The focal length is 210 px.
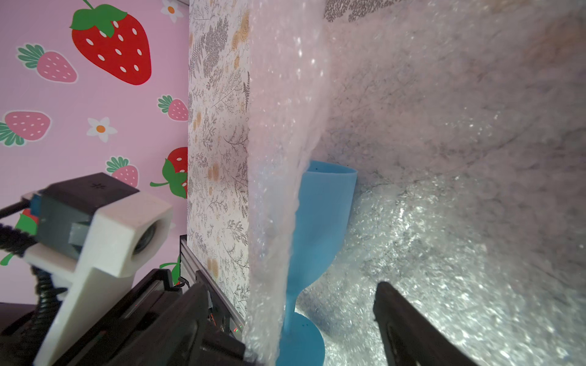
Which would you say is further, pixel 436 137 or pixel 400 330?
pixel 436 137

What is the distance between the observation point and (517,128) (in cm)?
11.0

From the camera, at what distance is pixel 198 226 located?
0.56 metres

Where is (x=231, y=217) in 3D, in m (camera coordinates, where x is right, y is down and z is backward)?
(-0.112, 0.068, -0.396)

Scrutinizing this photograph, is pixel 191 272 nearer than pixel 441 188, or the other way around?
pixel 441 188

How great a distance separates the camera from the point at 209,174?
49.1 centimetres

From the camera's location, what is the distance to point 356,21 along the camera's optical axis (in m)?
0.18

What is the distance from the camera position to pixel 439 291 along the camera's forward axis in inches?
5.41

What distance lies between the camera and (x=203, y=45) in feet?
1.71

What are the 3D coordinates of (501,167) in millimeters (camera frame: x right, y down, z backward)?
(119, -6, -115)

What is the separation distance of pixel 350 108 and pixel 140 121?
0.67 m

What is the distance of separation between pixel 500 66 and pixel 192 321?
0.644 feet

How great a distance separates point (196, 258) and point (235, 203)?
0.31 meters

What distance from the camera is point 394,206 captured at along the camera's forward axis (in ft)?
0.53

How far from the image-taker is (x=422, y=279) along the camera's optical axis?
145 mm

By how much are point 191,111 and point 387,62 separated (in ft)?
1.93

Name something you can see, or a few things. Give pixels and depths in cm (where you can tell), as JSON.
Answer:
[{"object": "light-blue wine glass", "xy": [320, 215]}, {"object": "bubble wrap", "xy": [444, 221], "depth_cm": 13.5}]

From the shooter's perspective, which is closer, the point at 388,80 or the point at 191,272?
the point at 388,80
